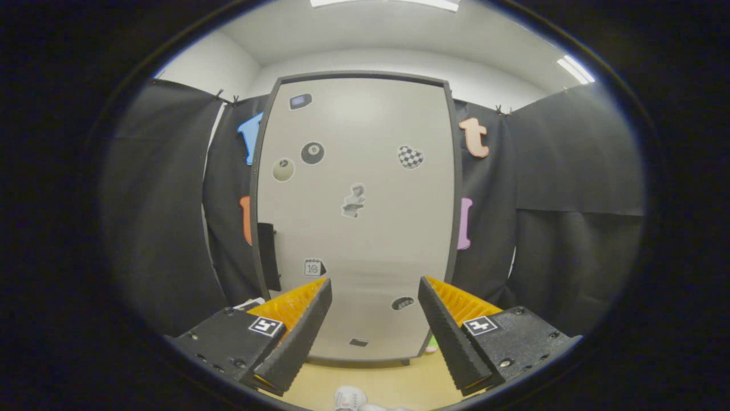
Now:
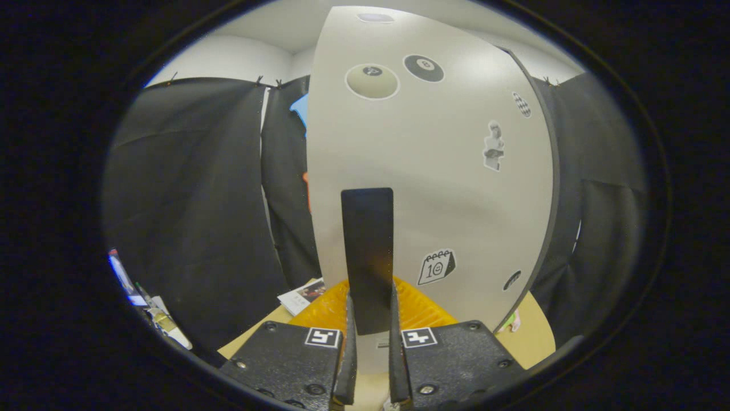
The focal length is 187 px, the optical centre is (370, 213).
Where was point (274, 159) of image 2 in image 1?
[215, 179]
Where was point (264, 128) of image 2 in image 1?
[212, 146]
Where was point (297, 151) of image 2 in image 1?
[237, 173]
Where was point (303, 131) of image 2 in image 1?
[246, 155]
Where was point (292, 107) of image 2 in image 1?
[240, 128]
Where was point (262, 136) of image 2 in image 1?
[209, 154]
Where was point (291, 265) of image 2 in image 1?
[229, 286]
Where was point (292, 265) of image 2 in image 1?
[230, 286]
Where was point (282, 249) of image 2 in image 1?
[219, 268]
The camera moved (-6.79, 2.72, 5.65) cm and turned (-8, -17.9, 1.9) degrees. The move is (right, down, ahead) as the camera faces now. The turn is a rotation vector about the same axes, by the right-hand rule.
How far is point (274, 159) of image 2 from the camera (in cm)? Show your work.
Same point in image 1: (215, 179)
Lens distortion: too large to triangulate
Depth by eye ~ 90.3 cm
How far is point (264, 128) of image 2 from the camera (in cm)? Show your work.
Same point in image 1: (212, 146)
Lens distortion: too large to triangulate
Depth by eye ~ 86.2 cm
